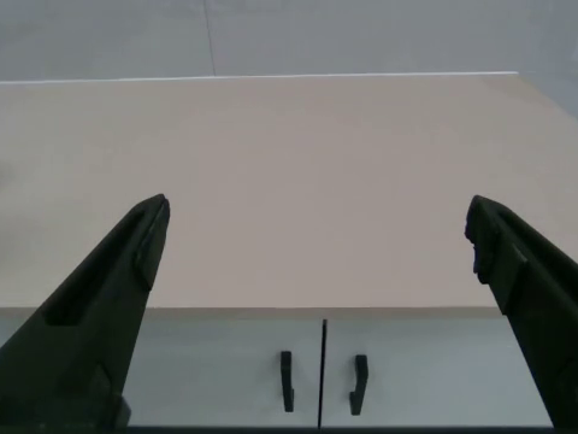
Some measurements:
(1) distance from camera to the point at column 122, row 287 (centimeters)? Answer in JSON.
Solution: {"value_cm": 8.8}
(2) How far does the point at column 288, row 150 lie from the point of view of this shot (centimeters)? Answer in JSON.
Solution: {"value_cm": 52.4}
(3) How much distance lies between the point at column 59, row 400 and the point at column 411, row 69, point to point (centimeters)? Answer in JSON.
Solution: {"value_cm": 86.8}
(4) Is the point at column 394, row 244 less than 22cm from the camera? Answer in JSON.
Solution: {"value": false}
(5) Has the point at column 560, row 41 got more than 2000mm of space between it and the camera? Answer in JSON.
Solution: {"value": false}
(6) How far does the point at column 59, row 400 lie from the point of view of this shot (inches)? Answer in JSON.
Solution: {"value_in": 2.5}
